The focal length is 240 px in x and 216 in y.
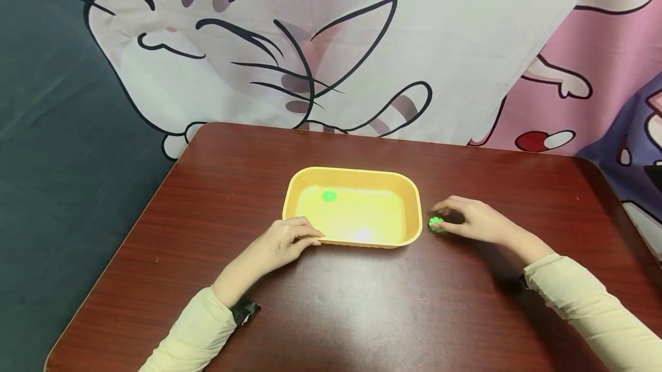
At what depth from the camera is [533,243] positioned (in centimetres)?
36.3

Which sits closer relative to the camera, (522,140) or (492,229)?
(492,229)

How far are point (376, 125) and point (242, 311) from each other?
50.3cm

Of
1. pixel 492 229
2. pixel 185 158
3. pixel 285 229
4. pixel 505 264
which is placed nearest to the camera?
pixel 285 229

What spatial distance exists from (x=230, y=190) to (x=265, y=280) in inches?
8.85

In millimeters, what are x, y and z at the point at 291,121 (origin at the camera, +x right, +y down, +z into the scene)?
(-105, -183, 615)

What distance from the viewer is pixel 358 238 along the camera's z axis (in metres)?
0.456

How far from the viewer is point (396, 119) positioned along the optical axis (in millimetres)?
571

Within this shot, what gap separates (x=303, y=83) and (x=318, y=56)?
0.072 m

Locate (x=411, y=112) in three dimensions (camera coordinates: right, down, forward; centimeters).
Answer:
(17.8, -18.6, 54.5)

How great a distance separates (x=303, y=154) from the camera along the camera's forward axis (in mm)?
595

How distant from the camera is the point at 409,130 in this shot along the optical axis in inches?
23.32

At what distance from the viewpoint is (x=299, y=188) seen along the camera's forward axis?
0.467 meters

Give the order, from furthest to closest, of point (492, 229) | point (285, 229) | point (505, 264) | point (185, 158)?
1. point (185, 158)
2. point (505, 264)
3. point (492, 229)
4. point (285, 229)

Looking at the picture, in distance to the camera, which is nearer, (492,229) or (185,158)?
(492,229)

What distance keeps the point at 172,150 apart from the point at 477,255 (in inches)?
27.42

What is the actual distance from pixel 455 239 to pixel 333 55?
459 millimetres

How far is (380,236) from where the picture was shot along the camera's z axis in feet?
1.499

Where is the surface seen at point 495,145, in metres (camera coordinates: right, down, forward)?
(0.409, -0.115, 0.603)

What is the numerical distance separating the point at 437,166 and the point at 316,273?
0.387m

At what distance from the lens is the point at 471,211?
0.414 m

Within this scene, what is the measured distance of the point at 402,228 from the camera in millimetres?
465
